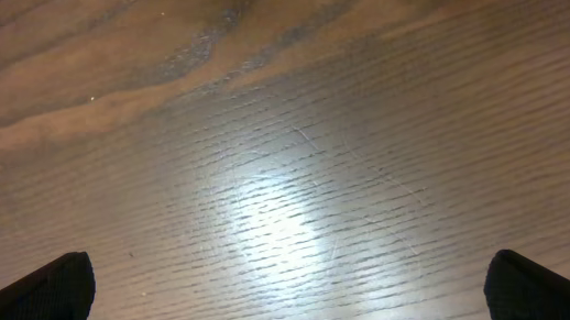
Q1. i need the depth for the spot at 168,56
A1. ~6.7 inches

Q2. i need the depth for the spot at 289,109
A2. ~6.8 inches

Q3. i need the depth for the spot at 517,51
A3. ~5.9 inches

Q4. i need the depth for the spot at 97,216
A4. ~8.2 inches

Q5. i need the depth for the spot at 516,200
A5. ~6.9 inches

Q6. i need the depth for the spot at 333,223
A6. ~7.6 inches

